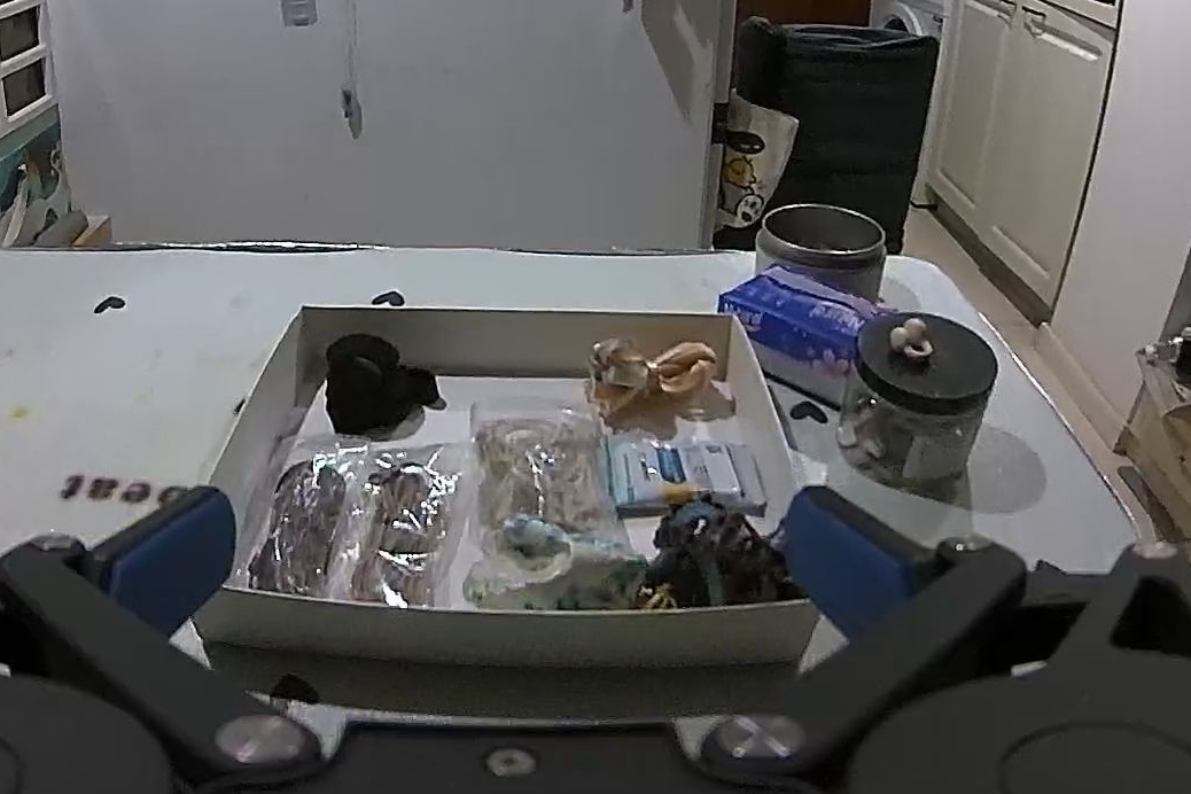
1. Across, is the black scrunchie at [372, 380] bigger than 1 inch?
Yes
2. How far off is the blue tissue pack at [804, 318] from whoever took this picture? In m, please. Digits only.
0.597
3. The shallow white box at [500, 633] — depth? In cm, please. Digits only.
37.8
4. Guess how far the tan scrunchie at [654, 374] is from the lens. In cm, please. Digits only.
58.7
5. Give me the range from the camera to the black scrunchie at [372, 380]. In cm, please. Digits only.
56.7
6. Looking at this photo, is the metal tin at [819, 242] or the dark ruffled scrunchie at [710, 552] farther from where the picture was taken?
metal tin
